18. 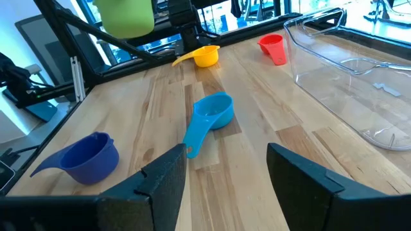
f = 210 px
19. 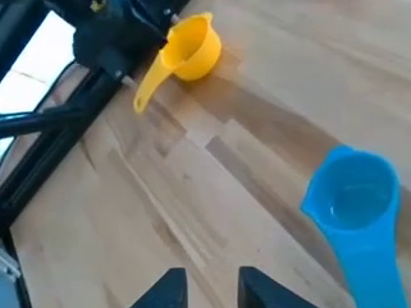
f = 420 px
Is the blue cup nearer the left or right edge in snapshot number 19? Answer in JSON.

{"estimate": "right"}

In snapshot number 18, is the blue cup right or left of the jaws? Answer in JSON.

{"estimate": "left"}

